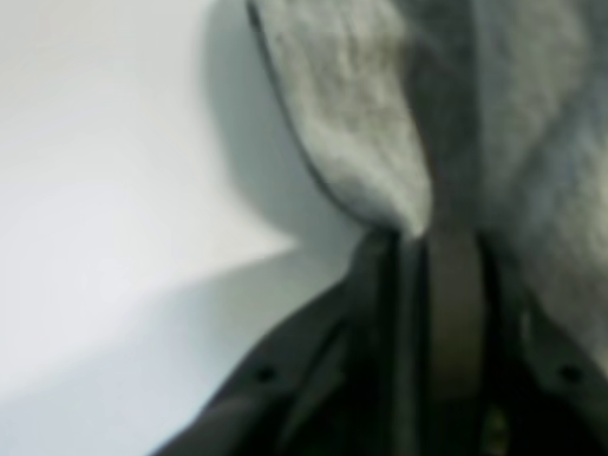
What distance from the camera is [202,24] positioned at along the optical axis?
0.13 m

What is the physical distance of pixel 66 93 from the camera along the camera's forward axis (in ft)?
0.44

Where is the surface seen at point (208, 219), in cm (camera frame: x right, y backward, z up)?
(-1.7, -13.0, 0.1)

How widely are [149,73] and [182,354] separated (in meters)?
0.05

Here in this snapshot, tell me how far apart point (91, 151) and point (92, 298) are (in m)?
0.03

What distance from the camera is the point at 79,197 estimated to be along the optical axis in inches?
5.27

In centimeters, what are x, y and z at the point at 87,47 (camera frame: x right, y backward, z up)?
(-3.9, -13.4, 3.3)

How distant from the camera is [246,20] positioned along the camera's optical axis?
0.422 feet

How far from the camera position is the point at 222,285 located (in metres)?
0.13

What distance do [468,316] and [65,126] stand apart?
8.6 cm

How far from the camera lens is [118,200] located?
13.3cm

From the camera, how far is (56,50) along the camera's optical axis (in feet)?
0.44

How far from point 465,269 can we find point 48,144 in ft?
0.28

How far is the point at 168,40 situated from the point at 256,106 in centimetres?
2.1

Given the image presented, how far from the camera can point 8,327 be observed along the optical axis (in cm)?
13.4

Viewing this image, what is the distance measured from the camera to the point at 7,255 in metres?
0.14

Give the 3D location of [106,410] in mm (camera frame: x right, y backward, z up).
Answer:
(-37, -130, -36)

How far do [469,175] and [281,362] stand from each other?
5.6cm
